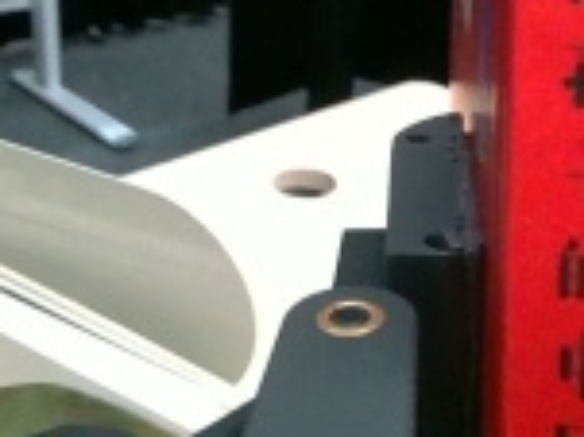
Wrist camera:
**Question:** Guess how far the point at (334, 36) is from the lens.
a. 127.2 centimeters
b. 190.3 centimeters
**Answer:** b. 190.3 centimeters

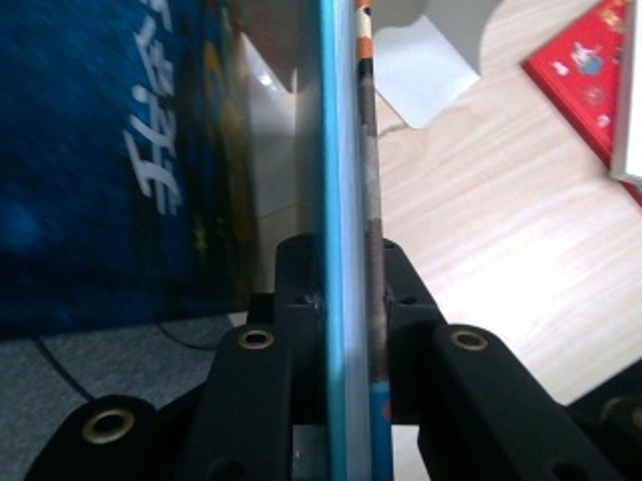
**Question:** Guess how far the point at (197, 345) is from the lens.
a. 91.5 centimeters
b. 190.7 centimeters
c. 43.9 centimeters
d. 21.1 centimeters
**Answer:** a. 91.5 centimeters

